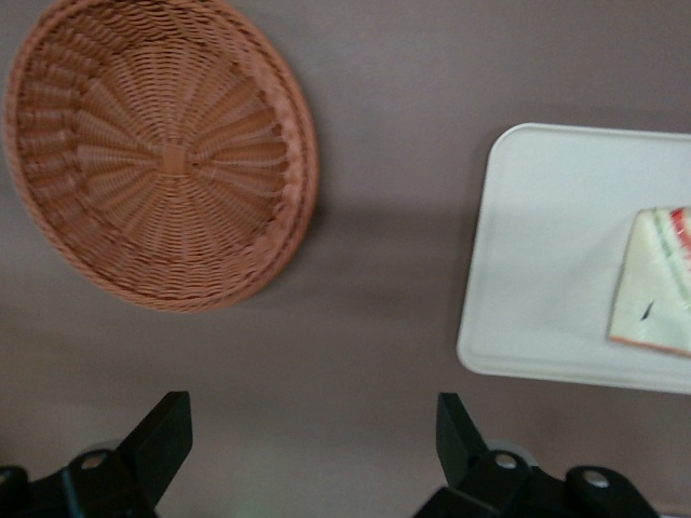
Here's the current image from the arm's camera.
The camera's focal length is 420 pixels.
Question: Can you see the tray?
Answer: yes

Question: Quick one: depth of the wicker basket at pixel 162,151 in centimeters? Number only.
Answer: 41.8

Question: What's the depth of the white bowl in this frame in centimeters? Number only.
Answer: not found

